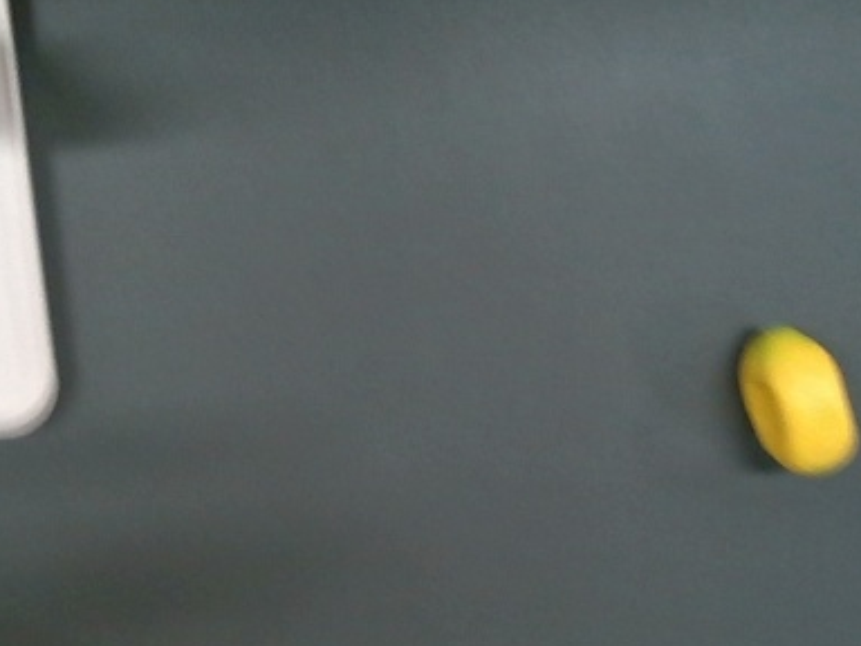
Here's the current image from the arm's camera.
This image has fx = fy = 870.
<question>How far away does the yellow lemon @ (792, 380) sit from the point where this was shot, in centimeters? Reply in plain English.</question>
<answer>The z-distance from the camera to the yellow lemon @ (792, 380) is 46.1 centimeters.</answer>
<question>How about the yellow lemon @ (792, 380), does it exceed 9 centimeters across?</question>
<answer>nope</answer>
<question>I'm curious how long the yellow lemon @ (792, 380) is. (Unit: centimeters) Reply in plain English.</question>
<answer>In real life, the yellow lemon @ (792, 380) is about 8.5 centimeters long.</answer>
